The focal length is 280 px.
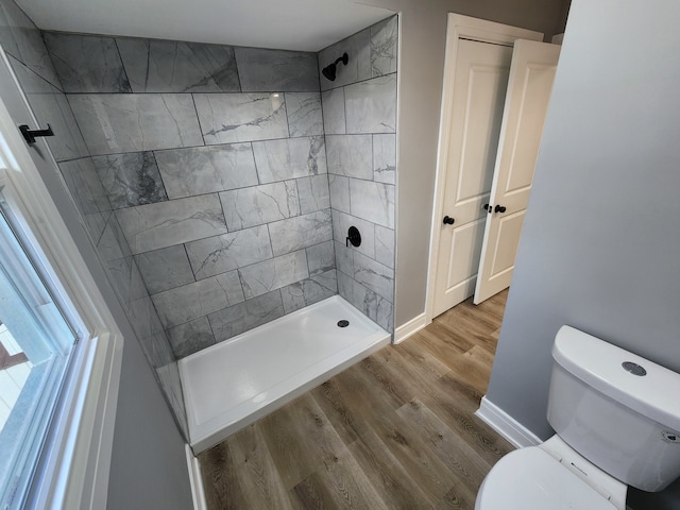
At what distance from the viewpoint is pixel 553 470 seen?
0.94m

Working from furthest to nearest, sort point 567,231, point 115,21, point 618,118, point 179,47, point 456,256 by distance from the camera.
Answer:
point 456,256
point 179,47
point 115,21
point 567,231
point 618,118

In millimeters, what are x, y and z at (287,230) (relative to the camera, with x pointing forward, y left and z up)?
(2117, 392, 186)

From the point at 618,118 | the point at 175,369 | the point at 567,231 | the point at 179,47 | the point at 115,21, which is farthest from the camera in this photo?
the point at 175,369

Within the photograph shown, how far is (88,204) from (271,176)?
1038mm

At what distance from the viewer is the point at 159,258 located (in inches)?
66.7

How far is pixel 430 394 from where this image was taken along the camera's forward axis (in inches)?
66.4

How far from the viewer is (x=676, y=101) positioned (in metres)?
0.71

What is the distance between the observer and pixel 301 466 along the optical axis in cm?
137

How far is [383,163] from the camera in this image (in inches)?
64.4

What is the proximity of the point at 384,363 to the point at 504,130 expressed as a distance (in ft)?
5.59

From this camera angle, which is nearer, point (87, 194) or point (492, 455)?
point (87, 194)

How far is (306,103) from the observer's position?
75.1 inches

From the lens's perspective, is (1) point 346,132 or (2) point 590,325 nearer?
(2) point 590,325

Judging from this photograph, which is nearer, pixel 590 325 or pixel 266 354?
pixel 590 325

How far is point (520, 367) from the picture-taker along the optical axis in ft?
4.22

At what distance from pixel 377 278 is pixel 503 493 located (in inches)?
50.9

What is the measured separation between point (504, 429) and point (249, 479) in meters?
1.27

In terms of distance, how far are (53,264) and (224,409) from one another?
1.26 meters

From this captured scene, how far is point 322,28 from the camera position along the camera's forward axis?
142 centimetres

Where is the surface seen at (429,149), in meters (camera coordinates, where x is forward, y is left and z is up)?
(1.67, -0.53, 0.62)

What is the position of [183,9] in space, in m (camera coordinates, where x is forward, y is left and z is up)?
(1.10, 0.61, 0.95)

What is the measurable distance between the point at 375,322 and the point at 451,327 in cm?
58
